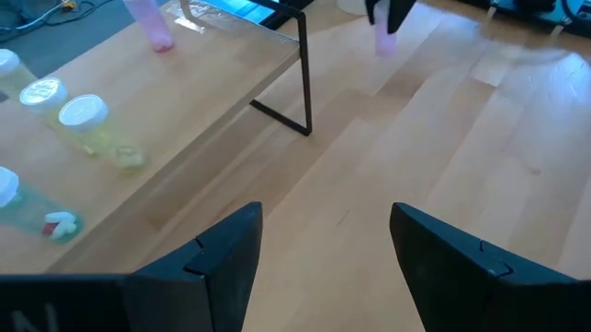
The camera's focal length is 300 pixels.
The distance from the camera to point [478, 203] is 35 centimetres.
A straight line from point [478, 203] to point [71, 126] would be 40 centimetres long.
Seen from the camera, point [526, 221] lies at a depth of 34 centimetres.
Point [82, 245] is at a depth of 21 centimetres.
